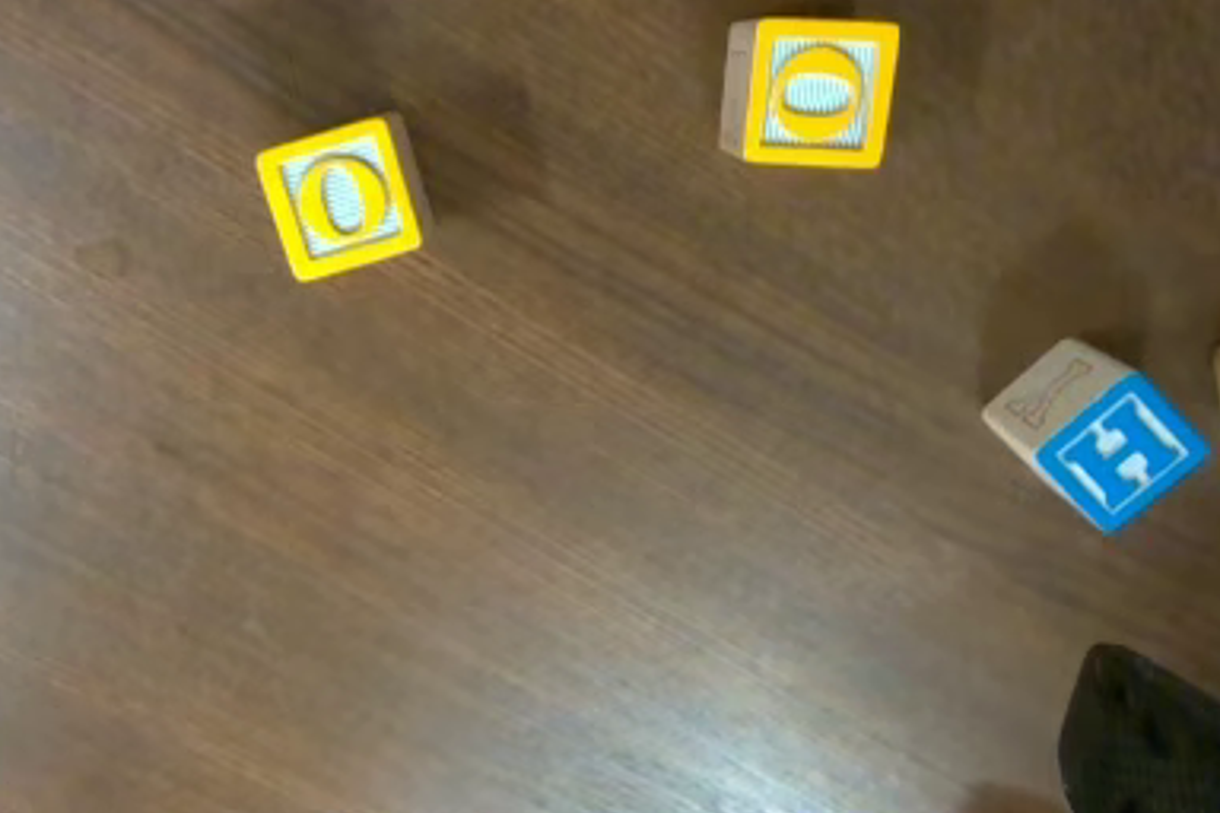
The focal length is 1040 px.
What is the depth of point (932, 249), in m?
0.259
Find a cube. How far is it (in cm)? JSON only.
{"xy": [1097, 430], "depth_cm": 23.9}
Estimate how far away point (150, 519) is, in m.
0.288
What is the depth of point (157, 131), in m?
0.258
